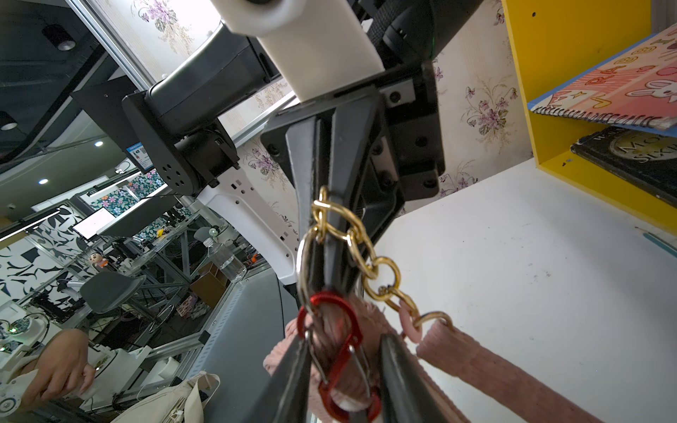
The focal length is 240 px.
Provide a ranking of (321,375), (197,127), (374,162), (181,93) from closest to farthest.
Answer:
(321,375)
(374,162)
(181,93)
(197,127)

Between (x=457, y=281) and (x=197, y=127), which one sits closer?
(x=197, y=127)

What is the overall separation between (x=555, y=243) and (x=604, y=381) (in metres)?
0.19

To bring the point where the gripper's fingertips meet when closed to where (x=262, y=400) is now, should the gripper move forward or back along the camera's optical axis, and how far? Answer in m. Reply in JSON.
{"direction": "back", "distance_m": 0.035}

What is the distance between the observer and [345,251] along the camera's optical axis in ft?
0.31

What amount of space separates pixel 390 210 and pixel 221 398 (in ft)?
1.98

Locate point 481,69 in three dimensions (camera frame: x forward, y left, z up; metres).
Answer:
(0.531, -0.315, 0.294)

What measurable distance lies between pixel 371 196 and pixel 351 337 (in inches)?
2.95

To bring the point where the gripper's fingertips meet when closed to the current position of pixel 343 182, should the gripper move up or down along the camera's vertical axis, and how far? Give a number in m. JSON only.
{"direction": "up", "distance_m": 0.062}

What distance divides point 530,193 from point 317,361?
559 millimetres

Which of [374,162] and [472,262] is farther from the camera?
[472,262]

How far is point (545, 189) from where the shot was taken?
464mm

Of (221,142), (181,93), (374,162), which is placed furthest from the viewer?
(221,142)

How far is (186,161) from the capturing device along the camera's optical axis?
31.0 centimetres

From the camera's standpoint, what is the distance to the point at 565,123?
18.32 inches

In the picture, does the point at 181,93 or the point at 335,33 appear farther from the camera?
the point at 181,93

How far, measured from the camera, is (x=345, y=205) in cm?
9.8

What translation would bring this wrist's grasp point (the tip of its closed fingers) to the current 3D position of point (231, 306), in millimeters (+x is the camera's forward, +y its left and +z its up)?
(709, 373, -256)

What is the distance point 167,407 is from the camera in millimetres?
486

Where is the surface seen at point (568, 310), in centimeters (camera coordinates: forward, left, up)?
(29.7, -28.6, -11.8)

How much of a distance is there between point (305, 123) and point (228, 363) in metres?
0.66

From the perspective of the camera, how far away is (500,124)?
22.83 inches

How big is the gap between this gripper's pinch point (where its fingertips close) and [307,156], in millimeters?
79

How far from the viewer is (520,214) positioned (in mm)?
450

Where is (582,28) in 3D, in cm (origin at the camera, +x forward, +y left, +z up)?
(39.9, -40.9, 28.7)

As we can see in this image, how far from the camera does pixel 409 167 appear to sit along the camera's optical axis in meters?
0.14

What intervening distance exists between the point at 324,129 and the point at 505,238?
1.444 ft
